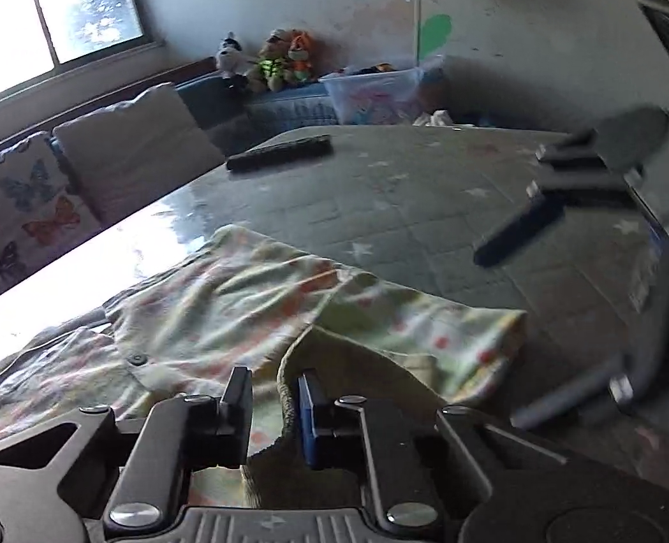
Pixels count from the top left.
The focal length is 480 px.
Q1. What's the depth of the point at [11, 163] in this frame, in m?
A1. 1.437 m or so.

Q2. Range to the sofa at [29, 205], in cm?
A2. It's about 148.5 cm away.

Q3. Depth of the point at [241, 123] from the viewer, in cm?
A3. 219.3 cm, roughly.

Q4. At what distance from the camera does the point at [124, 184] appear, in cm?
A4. About 174.6 cm.

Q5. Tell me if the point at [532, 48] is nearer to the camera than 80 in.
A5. Yes.

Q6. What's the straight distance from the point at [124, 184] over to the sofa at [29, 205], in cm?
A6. ~40.4 cm

